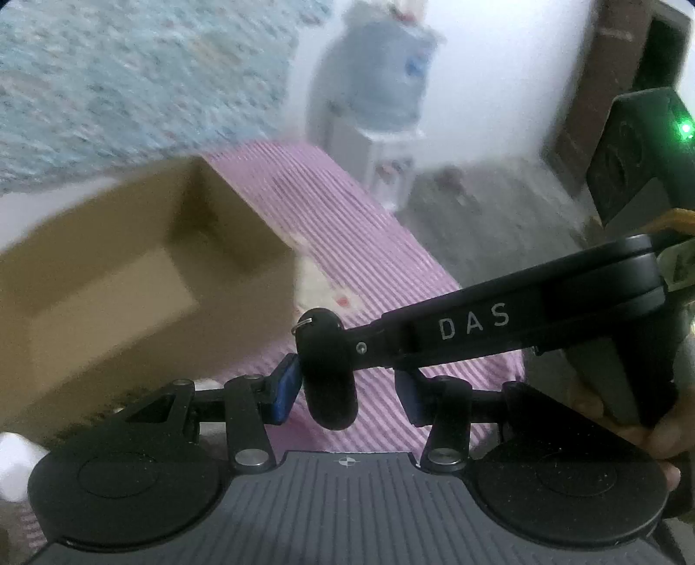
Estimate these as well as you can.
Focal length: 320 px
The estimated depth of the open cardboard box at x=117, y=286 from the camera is 31 cm.
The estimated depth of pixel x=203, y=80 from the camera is 74 cm.
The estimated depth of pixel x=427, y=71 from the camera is 86 cm.
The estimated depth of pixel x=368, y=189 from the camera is 115 cm.
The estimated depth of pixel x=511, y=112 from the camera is 159 cm.
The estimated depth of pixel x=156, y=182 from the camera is 31 cm.
